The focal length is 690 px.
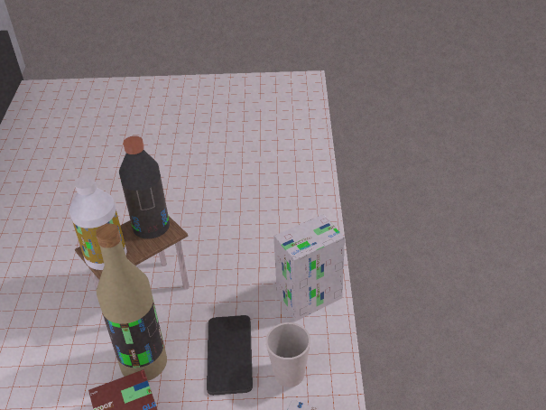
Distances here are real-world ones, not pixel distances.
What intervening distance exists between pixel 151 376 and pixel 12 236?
0.463 meters

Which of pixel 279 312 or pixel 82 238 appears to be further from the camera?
pixel 279 312

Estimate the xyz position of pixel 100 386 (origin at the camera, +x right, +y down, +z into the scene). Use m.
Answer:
(-0.262, 0.276, 1.071)

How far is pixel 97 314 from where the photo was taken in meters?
1.224

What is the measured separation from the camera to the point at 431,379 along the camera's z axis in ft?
6.992

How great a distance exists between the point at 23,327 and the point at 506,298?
1.683 metres

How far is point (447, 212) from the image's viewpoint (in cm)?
267.6

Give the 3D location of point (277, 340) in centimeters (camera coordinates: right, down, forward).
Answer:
(0.7, 21.4, 109.2)

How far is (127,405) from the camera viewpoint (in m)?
1.044

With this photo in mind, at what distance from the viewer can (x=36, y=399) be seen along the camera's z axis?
1.104 metres

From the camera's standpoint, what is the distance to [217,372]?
3.659 feet

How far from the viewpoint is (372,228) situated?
103.43 inches

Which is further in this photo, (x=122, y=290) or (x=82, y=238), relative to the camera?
(x=82, y=238)

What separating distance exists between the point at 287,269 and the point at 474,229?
164.5cm

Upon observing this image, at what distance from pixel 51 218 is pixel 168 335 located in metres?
0.400

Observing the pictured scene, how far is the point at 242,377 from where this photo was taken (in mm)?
1107
